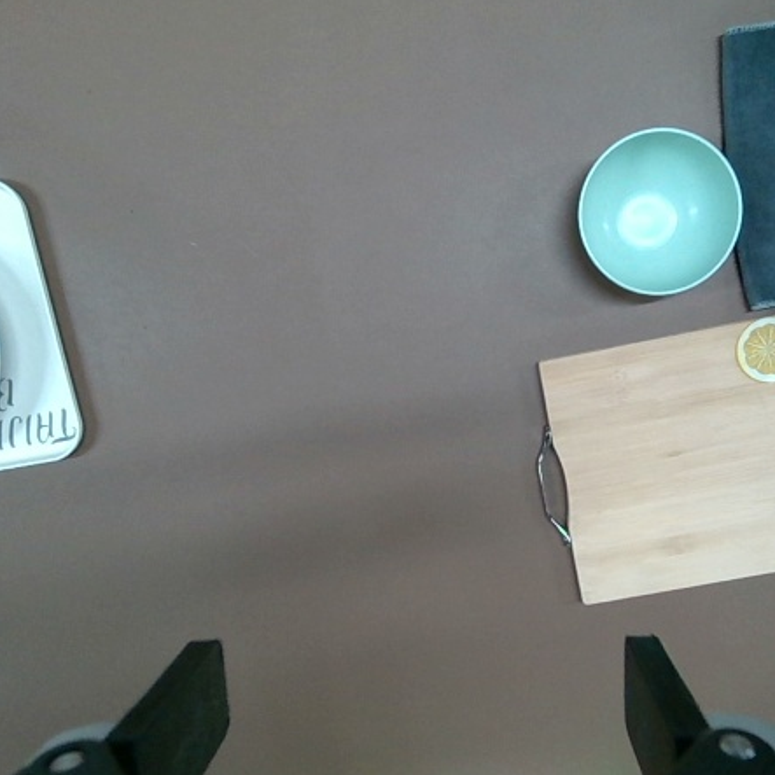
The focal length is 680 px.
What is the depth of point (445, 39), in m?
0.584
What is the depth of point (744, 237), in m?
0.597
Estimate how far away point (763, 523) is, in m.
0.626
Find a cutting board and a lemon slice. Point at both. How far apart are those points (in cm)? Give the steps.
Cutting board: pixel (691, 460), depth ≈ 62.0 cm
Lemon slice: pixel (770, 345), depth ≈ 60.2 cm
Difference across the image ≈ 12.3 cm
Depth difference = 62.0 − 60.2 = 1.8 cm
Distance = √(difference across the image² + depth difference²) = √(12.3² + 1.8²) = 12.4 cm
